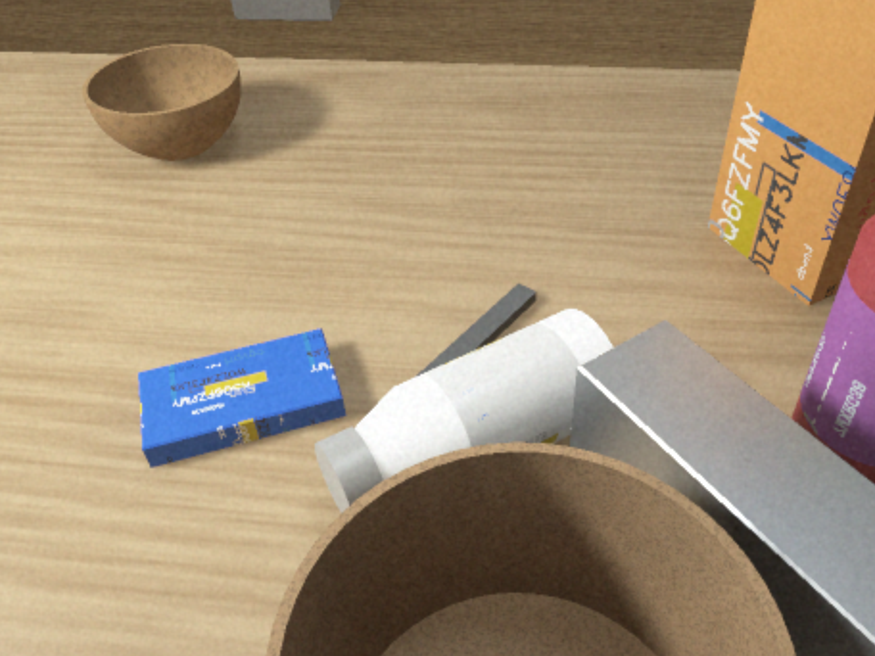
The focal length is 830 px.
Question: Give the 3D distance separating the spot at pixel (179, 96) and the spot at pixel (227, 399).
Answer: Around 25 cm.

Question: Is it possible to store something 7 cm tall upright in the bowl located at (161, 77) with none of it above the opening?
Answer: No.

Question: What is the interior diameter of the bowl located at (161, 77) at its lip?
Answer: Around 8 cm.

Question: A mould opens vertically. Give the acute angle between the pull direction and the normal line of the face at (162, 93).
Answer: Around 58°.

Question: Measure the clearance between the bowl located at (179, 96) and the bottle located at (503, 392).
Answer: Around 22 cm.

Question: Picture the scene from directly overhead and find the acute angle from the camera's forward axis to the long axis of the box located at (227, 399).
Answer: Around 76°.

